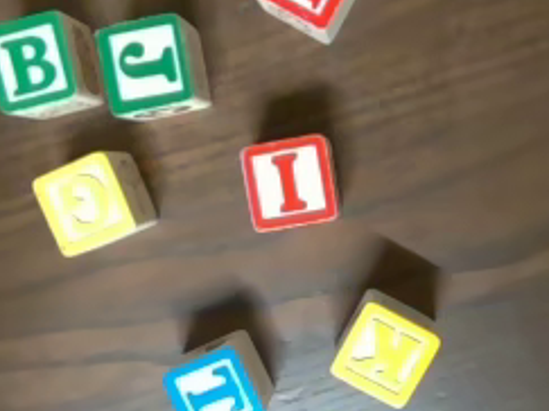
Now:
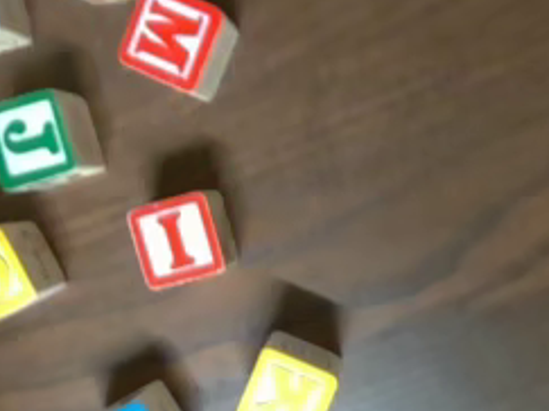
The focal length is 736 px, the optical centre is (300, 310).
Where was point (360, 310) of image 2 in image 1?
[458, 274]
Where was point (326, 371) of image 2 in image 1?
[428, 331]
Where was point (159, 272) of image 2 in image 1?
[267, 214]
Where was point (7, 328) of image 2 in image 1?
[91, 261]
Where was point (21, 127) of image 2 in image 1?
[139, 51]
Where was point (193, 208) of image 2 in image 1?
[310, 151]
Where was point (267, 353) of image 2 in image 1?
[370, 307]
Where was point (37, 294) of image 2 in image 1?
[135, 227]
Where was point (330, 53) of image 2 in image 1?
[459, 4]
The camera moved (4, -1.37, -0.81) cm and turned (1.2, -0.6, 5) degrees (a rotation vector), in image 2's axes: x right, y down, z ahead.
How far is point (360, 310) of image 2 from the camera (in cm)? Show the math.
Same point in image 1: (458, 274)
Lens distortion: small
Corrected for the turn = (458, 274) rotated by (-1.2, 0.6, -5) degrees = (463, 275)
Parallax in x = 463 - 360 = 103 px
Pixels from centre = 463 - 300 = 163 px
Depth = (focal length · move right - pixels from centre · move ahead) / parallax = (736 · 4 - 163 · (-0.81)) / 103 = (2944 - (-132.03)) / 103 = 3076.03 / 103 = 29.9 cm
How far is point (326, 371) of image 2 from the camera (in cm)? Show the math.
Same point in image 1: (428, 331)
Lens distortion: small
Corrected for the turn = (428, 331) rotated by (-1.2, 0.6, -5) degrees = (438, 335)
Parallax in x = 438 - 326 = 112 px
Pixels from centre = 438 - 300 = 138 px
Depth = (focal length · move right - pixels from centre · move ahead) / parallax = (736 · 4 - 138 · (-0.81)) / 112 = (2944 - (-111.78)) / 112 = 3055.78 / 112 = 27.3 cm
